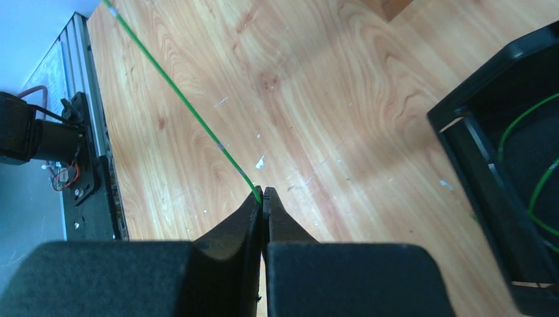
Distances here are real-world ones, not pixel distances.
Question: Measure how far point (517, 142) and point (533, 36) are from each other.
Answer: That's roughly 0.081 metres.

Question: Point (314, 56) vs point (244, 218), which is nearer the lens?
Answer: Point (244, 218), by the look of it.

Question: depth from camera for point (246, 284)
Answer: Close to 0.062 metres.

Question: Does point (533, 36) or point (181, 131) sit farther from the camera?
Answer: Looks like point (181, 131).

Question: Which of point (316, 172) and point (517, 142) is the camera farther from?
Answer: Looks like point (316, 172).

